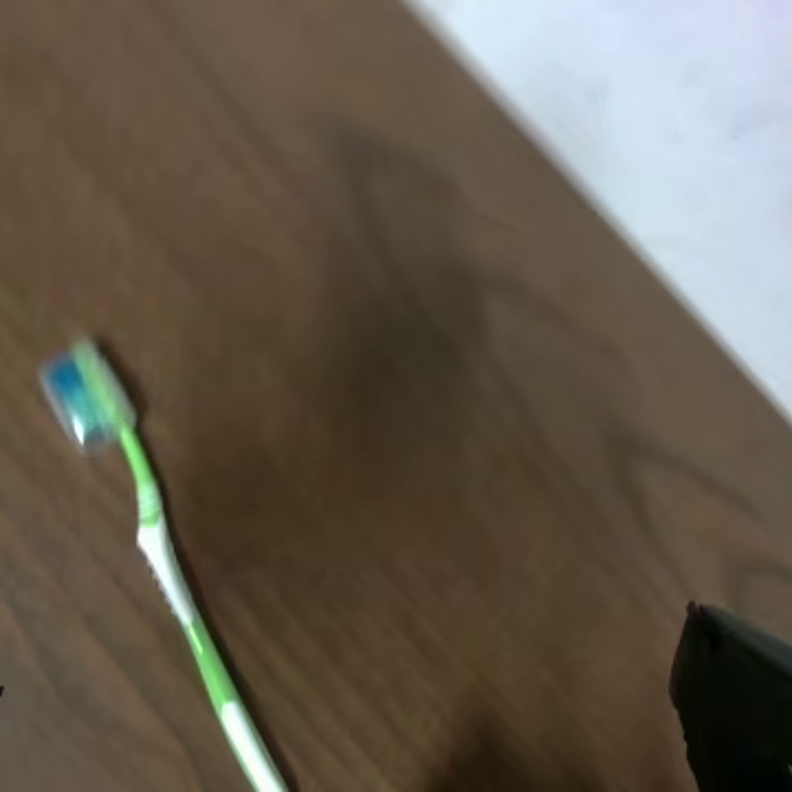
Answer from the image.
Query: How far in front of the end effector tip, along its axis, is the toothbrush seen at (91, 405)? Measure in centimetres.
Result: 16.2 cm more.
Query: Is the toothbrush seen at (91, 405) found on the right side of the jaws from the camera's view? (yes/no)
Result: no
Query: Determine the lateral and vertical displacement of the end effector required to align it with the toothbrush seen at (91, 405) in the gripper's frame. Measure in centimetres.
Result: The gripper should go 8.4 cm left and 4.6 cm down.
